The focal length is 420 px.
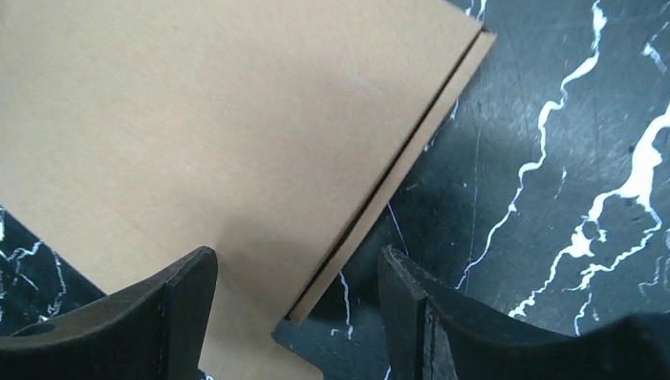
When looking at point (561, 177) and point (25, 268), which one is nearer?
point (561, 177)

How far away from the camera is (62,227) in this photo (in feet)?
0.57

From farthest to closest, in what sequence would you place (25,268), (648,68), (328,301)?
(25,268), (328,301), (648,68)

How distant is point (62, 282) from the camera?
0.797ft

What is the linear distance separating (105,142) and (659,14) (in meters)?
0.21

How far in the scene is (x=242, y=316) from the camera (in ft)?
0.54

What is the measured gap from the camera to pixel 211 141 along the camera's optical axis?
16.3cm

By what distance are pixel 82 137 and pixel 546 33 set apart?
19.1 cm

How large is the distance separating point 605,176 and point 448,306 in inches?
4.44

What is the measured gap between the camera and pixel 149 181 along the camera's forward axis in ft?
0.55

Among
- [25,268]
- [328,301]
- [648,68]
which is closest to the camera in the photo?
[648,68]

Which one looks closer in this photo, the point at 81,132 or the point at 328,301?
the point at 81,132

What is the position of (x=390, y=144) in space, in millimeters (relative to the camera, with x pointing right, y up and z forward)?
(20, 16, 152)

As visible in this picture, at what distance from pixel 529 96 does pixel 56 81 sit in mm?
195

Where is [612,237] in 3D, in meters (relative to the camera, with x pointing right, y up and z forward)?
(0.107, -0.019, 0.163)

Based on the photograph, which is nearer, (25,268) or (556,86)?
(556,86)

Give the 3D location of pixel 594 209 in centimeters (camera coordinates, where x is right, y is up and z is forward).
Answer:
(10.1, -0.8, 16.4)

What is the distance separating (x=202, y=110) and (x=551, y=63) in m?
0.14

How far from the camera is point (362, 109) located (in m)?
0.15

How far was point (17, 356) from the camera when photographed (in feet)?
0.15

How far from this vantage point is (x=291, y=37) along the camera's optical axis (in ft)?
0.51

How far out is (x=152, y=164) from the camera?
16.7cm

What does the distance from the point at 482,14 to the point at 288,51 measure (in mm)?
78
